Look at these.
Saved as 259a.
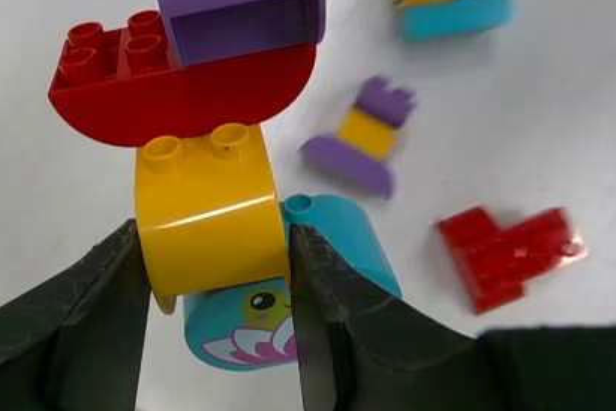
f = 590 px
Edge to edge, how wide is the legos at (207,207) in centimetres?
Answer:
around 3.2 centimetres
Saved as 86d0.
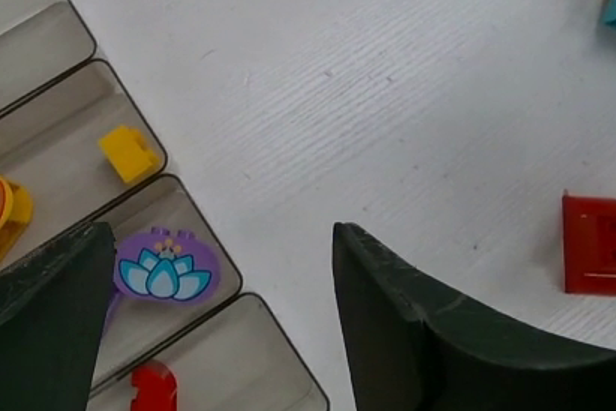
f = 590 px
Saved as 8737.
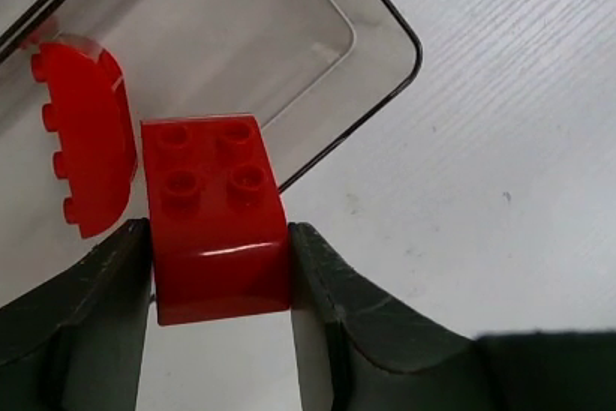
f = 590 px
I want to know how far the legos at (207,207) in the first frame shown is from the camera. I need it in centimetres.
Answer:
around 13.1 centimetres
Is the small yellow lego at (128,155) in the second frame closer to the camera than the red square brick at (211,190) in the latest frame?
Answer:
no
